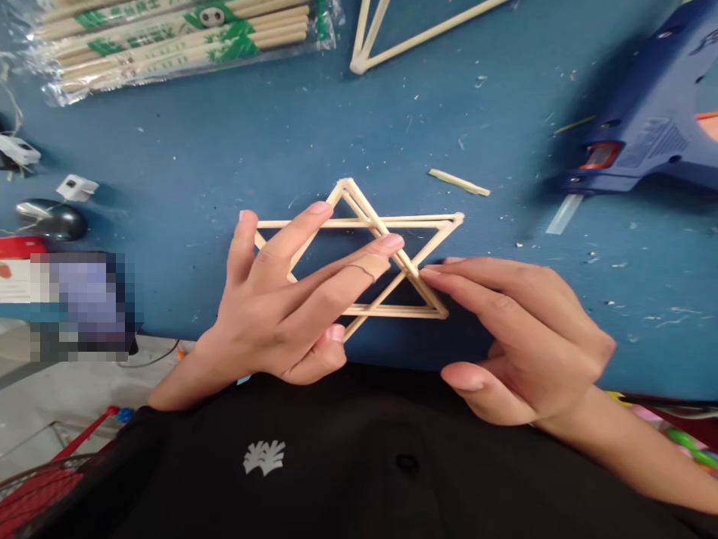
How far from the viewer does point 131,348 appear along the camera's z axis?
0.757ft

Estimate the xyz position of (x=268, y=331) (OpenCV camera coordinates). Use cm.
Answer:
(-5.3, 4.8, 13.6)

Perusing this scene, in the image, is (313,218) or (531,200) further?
(531,200)

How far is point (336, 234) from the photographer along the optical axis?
7.61 inches

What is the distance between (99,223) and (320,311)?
25.4cm

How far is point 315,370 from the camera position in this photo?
14.8 cm

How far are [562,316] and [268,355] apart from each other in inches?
6.53

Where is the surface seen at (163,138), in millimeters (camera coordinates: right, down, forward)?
(-153, -138, 166)

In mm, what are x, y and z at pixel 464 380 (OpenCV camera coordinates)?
(47, 67, 124)

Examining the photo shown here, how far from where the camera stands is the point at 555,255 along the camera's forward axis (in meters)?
0.206

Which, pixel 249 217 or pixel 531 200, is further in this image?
pixel 531 200

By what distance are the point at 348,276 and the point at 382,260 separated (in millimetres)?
26

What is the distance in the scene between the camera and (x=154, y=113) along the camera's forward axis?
160mm

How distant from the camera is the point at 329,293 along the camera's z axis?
118mm

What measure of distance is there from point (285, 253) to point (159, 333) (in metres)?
0.230

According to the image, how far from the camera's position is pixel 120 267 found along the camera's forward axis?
0.220 metres

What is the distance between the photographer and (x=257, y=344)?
14.5 cm

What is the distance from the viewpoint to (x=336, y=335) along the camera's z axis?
0.161 m

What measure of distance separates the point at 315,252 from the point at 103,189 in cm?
20.8

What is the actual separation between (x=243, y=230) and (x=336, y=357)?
0.121m
